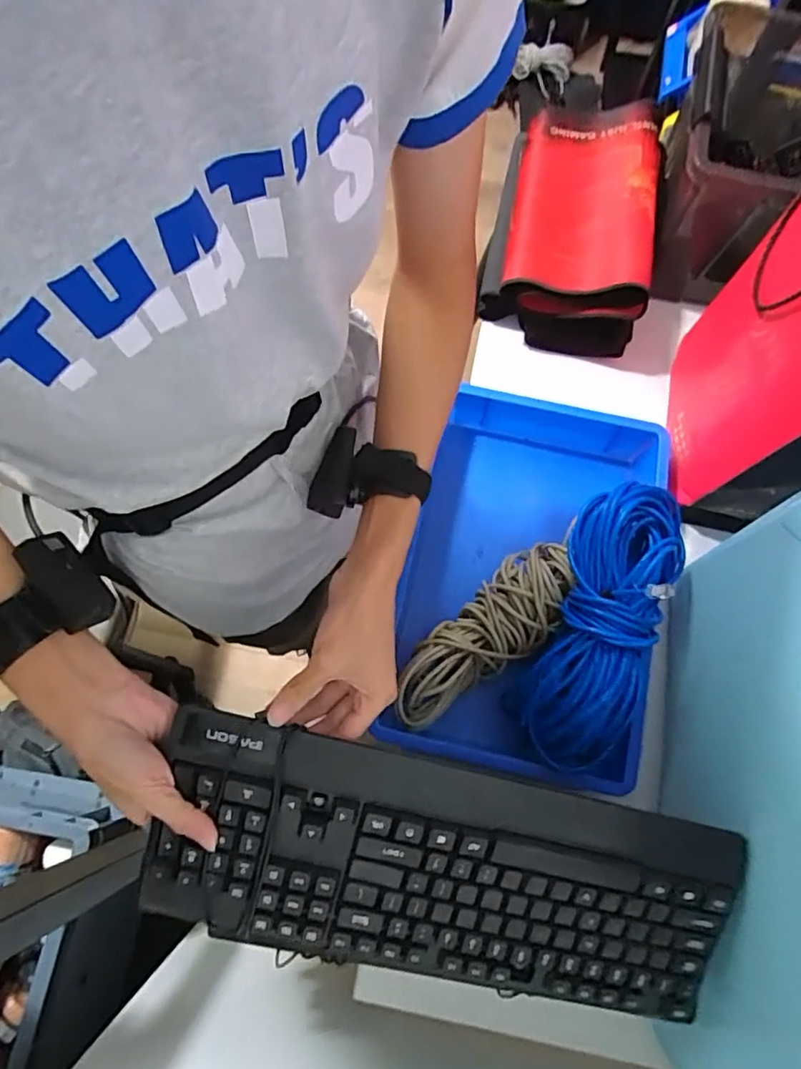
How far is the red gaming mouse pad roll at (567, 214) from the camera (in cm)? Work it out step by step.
Edges: (587, 113), (556, 354)
Physical size ≈ 33.9 cm
Size in the image = sqrt((587 - 556)^2 + (354 - 113)^2) = 243 px
Focal length ≈ 570 px
Depth = focal length * physical size / size in the image = 570 * 33.9 / 243 = 79.5 cm
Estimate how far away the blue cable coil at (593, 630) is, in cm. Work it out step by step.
Edges: (647, 486), (557, 769)
Physical size ≈ 31.6 cm
Size in the image = sqrt((647 - 557)^2 + (769 - 486)^2) = 297 px
Depth = focal length * physical size / size in the image = 570 * 31.6 / 297 = 60.6 cm
